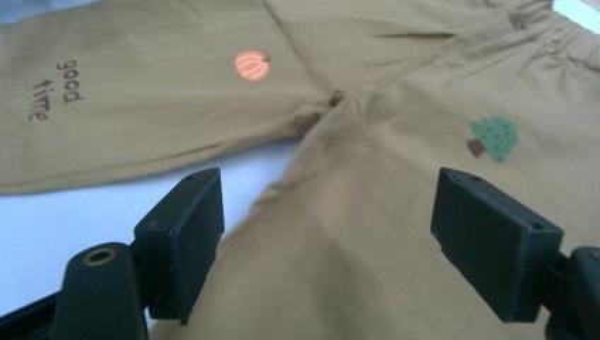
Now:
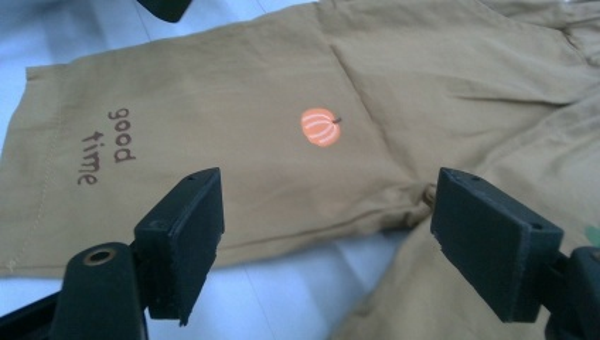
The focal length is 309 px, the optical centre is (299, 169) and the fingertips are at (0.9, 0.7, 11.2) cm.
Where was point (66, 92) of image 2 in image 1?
[14, 46]
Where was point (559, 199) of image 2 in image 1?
[449, 102]
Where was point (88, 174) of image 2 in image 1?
[39, 113]
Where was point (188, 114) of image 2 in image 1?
[132, 61]
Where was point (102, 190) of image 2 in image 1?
[53, 124]
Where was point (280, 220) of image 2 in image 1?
[214, 134]
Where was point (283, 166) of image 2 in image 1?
[218, 96]
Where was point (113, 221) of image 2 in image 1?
[64, 146]
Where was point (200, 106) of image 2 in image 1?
[142, 55]
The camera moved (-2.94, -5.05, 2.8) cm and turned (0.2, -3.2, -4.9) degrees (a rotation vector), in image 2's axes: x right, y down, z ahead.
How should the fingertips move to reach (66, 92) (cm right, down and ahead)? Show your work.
In image 1: (14, 46)
Lens distortion: small
Corrected for the turn = (14, 46) rotated by (-0.2, 3.2, 4.9) degrees = (55, 31)
Disparity in y = 31 - 92 = -61 px
Pixels from centre = 31 - 169 = -138 px
Depth = (focal length * move down - pixels from centre * move ahead) / disparity = (309 * (-5.05) - (-138) * 2.8) / (-61) = (-1560.45 - (-386.4)) / (-61) = -1174.05 / (-61) = 19.2 cm
Right of the camera = (x - centre x) * depth / focal length = (66 - 299) * 19.2 / 309 = -14.5 cm
Down from the camera = (y - centre y) * depth / focal length = (92 - 169) * 19.2 / 309 = -4.8 cm
From the fingertips = (right, down, depth) - fingertips = (-14.5, -4.8, 19.2) - (0.9, 0.7, 11.2) = (-15.4, -5.5, 8.0) cm
If I closed now, would that point be between the fingertips? no
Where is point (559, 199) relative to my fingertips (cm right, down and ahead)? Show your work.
In image 1: (449, 102)
Lens distortion: small
Corrected for the turn = (449, 102) rotated by (-0.2, 3.2, 4.9) degrees = (476, 115)
Disparity in y = 115 - 199 = -84 px
Pixels from centre = 115 - 169 = -54 px
Depth = (focal length * move down - pixels from centre * move ahead) / disparity = (309 * (-5.05) - (-54) * 2.8) / (-84) = (-1560.45 - (-151.2)) / (-84) = -1409.25 / (-84) = 16.8 cm
Right of the camera ~ 14.3 cm
Down from the camera ~ 1.6 cm
From the fingertips = (right, down, depth) - fingertips = (14.3, 1.6, 16.8) - (0.9, 0.7, 11.2) = (13.4, 0.9, 5.6) cm
If I closed now, would that point be between the fingertips? no
